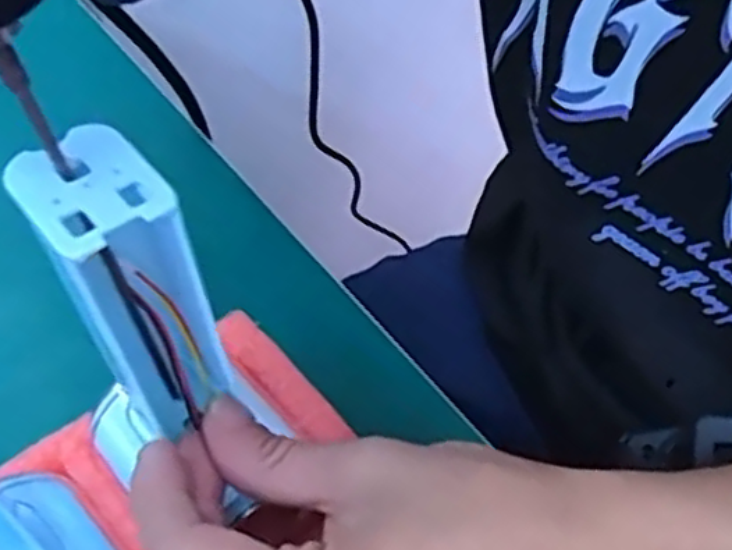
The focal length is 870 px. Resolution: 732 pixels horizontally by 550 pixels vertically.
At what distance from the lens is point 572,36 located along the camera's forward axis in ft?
0.93

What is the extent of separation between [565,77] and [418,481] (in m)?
0.15

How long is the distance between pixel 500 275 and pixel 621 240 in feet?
0.47

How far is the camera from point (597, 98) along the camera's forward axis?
0.29m

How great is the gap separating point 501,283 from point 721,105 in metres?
0.20

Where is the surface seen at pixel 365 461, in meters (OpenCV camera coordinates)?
(0.000, 0.049, 0.224)

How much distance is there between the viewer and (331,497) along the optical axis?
0.22 meters

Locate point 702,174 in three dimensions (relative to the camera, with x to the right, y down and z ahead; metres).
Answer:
(0.112, -0.032, 0.288)

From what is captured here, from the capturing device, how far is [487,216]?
47.3cm

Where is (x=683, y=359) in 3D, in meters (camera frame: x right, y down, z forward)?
(0.122, 0.033, 0.322)

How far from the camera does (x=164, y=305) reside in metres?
0.24

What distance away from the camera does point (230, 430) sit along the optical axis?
0.777ft

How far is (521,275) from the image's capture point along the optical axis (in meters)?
0.44

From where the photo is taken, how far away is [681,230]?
0.30 m

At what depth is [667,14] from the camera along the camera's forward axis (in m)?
0.26

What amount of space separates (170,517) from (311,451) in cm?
4.2

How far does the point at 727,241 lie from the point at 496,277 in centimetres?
17.6
